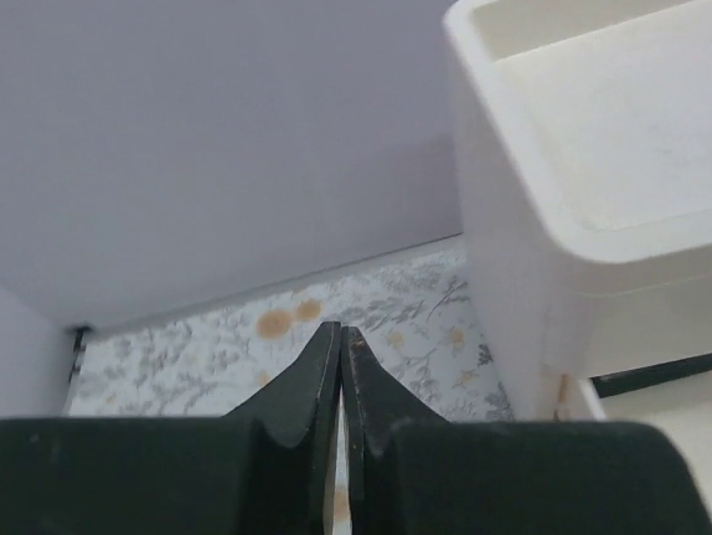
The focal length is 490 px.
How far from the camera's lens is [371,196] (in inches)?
20.21

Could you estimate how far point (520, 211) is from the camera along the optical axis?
23.4 cm

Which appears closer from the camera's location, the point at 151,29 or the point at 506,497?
the point at 506,497

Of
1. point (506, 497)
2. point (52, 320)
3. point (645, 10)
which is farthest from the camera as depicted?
point (52, 320)

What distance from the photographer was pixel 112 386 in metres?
0.524

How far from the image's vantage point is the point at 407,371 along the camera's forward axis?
17.92 inches

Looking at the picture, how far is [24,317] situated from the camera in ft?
1.803

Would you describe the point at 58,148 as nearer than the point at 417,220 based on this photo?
Yes

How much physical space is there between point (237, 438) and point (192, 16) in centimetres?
40.2

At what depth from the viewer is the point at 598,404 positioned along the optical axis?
0.817 feet

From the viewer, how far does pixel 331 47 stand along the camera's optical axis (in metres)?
0.397

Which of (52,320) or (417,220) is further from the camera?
(52,320)

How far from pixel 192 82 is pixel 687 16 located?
0.349 meters

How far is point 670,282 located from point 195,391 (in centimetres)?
43.5

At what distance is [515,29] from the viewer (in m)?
0.304

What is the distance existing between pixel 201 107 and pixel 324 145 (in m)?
0.115

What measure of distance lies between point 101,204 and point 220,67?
0.188m

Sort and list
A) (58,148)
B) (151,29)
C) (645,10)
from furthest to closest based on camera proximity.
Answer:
(58,148) > (151,29) > (645,10)

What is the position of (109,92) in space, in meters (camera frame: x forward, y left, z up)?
(0.393, 0.201, 0.143)

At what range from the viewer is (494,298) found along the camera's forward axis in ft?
1.183

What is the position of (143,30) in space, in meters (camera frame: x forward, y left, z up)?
(0.364, 0.161, 0.179)

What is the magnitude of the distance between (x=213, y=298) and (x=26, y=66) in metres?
0.303

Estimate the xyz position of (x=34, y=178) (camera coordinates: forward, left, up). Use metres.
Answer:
(0.439, 0.296, 0.082)
